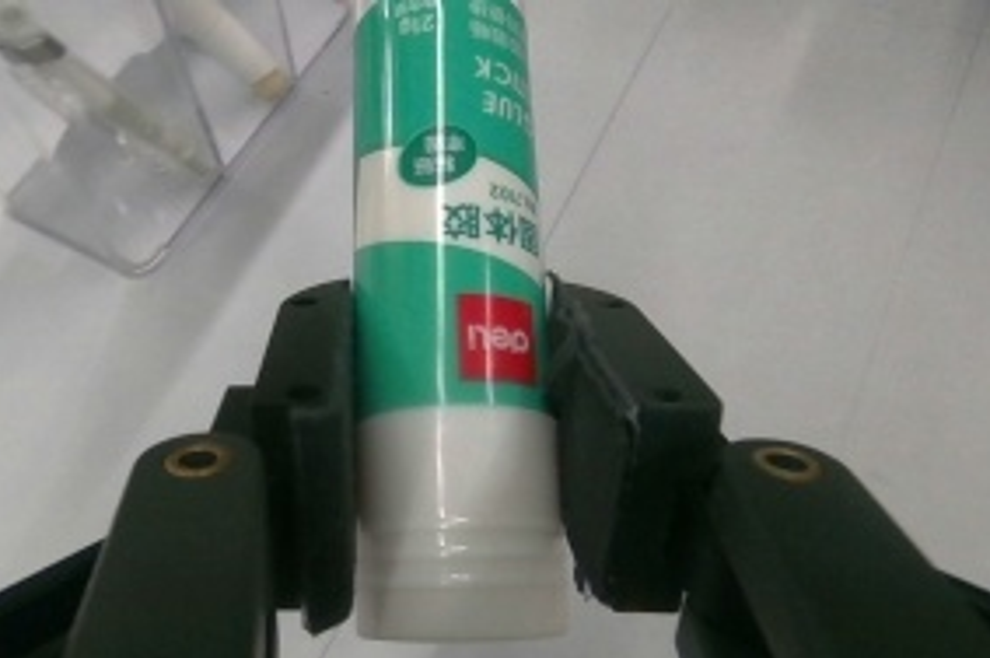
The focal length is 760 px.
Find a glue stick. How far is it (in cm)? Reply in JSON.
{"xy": [463, 575], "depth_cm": 7.6}
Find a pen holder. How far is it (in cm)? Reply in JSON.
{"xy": [96, 99], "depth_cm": 18.0}
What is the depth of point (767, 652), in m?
0.062
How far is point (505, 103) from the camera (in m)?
0.090
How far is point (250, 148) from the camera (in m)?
0.239
